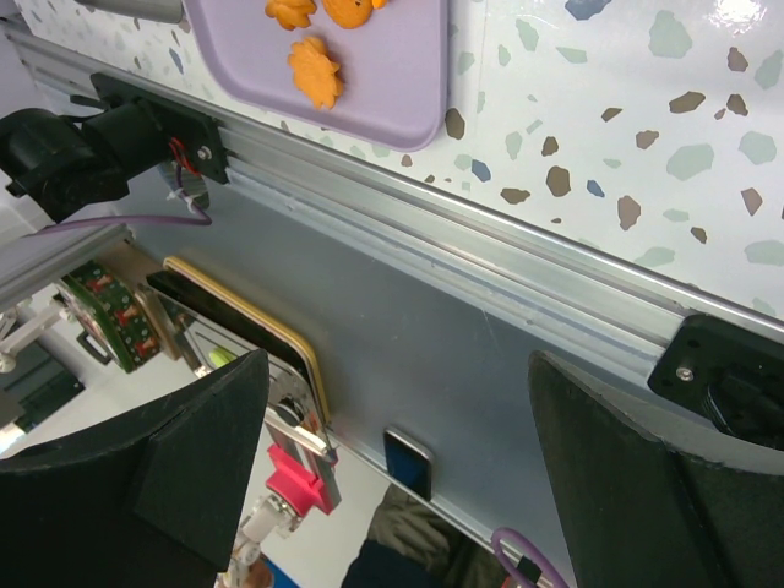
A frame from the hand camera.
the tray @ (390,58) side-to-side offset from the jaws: Left: 0.6 cm.
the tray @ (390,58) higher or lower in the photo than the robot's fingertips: Higher.
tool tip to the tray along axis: 20.8 cm.
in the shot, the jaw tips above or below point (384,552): Above.
